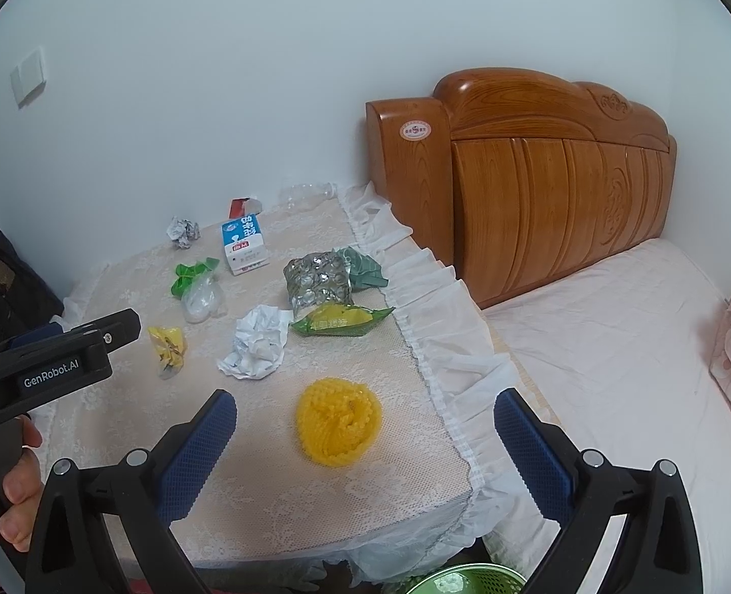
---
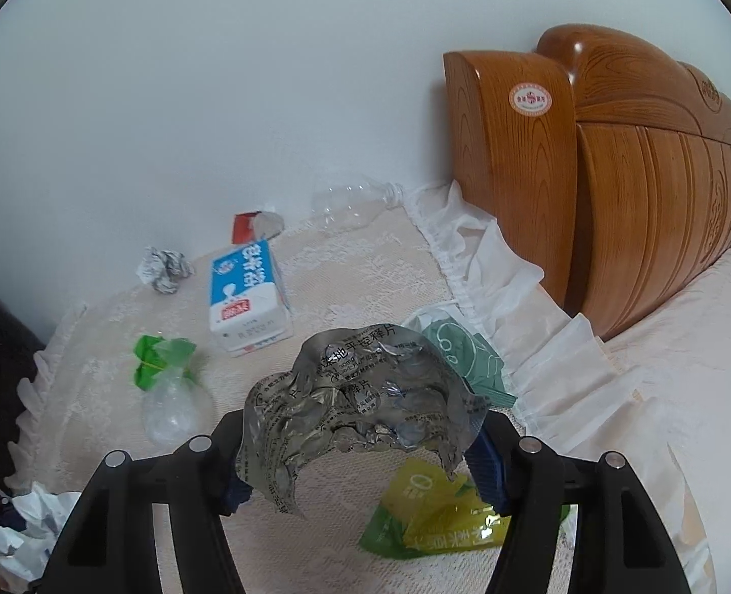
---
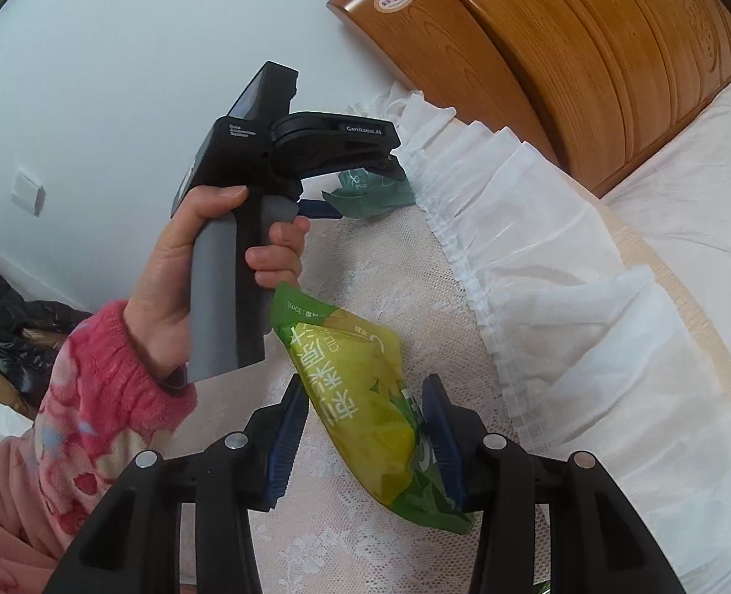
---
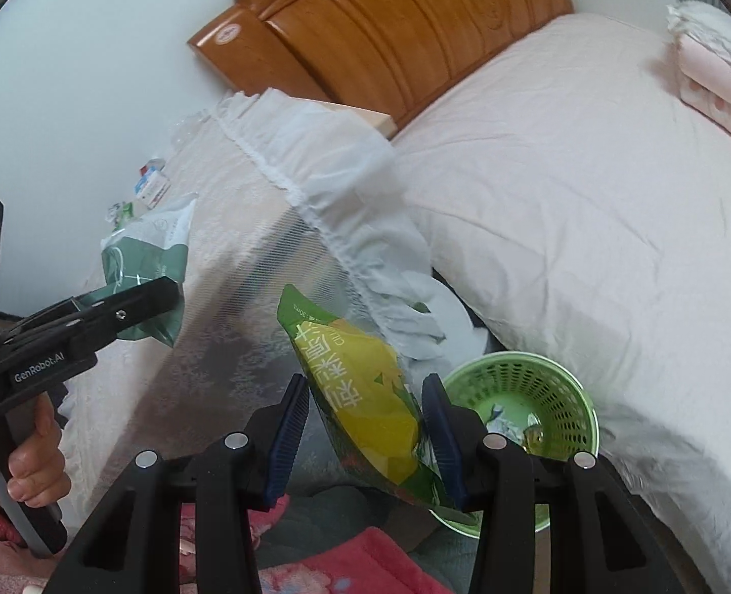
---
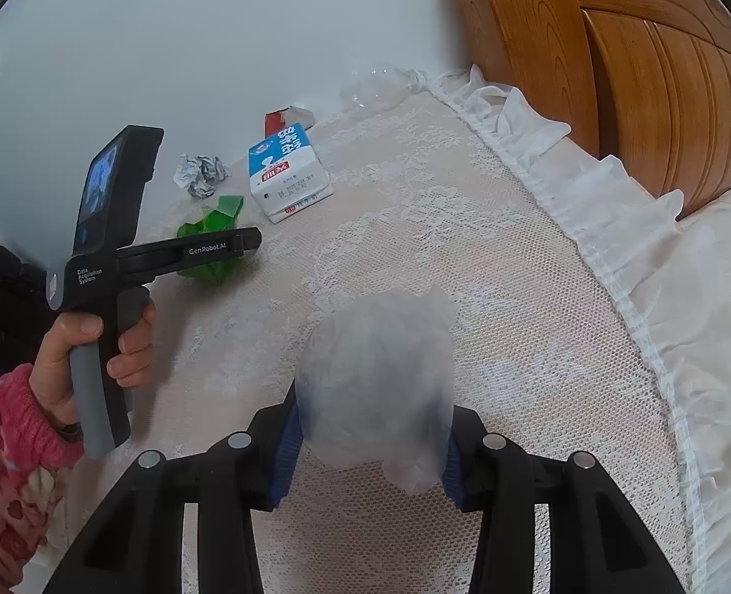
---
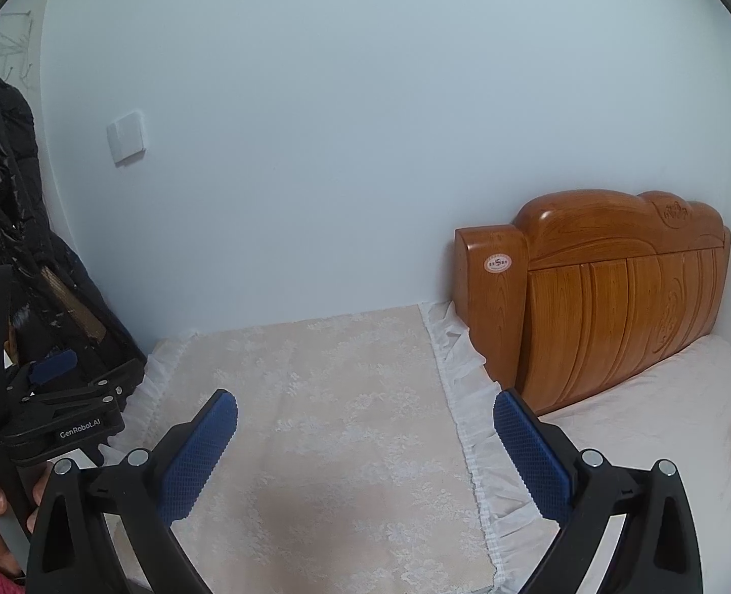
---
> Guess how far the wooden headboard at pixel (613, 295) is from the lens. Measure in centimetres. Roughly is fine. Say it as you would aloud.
Fifty-nine centimetres
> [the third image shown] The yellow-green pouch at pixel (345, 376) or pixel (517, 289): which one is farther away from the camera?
Pixel (517, 289)
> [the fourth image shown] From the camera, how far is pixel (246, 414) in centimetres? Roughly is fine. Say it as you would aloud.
Thirty-seven centimetres
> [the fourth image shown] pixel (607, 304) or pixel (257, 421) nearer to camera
Pixel (257, 421)
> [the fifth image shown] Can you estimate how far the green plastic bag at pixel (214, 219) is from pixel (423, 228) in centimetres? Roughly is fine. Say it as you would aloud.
Sixteen centimetres
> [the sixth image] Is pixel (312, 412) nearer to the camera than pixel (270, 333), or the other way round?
Pixel (312, 412)
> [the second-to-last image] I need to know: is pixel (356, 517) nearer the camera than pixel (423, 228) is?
Yes
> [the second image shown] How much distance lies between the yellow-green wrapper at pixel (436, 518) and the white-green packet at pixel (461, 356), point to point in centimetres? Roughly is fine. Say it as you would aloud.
Nine centimetres
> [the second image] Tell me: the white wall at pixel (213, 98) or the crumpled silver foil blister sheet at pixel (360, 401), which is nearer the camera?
The crumpled silver foil blister sheet
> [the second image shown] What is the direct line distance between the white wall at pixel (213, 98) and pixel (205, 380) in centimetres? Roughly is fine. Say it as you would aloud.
Thirty centimetres
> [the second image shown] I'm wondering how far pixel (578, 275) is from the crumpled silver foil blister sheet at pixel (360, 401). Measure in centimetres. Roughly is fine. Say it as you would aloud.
Forty-two centimetres
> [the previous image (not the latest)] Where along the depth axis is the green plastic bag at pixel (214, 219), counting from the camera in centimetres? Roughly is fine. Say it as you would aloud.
Twenty-two centimetres
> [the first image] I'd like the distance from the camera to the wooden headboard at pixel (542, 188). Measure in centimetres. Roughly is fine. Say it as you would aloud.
Sixty centimetres
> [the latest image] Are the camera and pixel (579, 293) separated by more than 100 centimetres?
No
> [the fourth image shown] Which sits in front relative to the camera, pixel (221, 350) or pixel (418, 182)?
Pixel (221, 350)
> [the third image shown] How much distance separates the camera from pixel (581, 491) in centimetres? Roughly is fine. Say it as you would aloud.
Five centimetres
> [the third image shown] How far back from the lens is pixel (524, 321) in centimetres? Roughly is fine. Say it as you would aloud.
Fourteen centimetres
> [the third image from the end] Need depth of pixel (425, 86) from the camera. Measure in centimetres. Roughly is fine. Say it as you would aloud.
Sixty-seven centimetres
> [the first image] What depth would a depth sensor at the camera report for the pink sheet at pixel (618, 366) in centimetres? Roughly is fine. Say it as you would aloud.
Sixty centimetres
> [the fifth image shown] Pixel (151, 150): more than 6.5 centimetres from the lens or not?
Yes
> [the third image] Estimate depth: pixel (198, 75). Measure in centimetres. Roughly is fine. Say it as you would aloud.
Thirty-five centimetres
